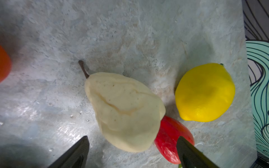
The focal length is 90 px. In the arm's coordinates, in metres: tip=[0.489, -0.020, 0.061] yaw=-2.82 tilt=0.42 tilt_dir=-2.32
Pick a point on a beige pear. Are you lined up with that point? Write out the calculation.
Beige pear: pixel (123, 110)
Where the gripper would land: (120, 112)
Error right in the image ≈ -0.011 m (measured in the arm's xy plane; from this camera angle, the point appears right of the landing spot)
Error up in the image ≈ 0.037 m
Image right, in the arm's axes = (cos(yaw), sin(yaw)) = (cos(-2.82), sin(-2.82)) = (-0.949, -0.316)
Image up, in the arm's axes = (-sin(yaw), cos(yaw)) = (0.316, -0.949)
Move = error right × image right + error up × image up = -0.011 × (-0.949, -0.316) + 0.037 × (0.316, -0.949) = (0.022, -0.032) m
Goal = tip + move = (0.489, -0.020) + (0.022, -0.032) = (0.511, -0.052) m
Length of the move = √(0.022² + (-0.032)²) = 0.039 m
Lined up (within 0.02 m)? 0.039 ≥ 0.02, so no
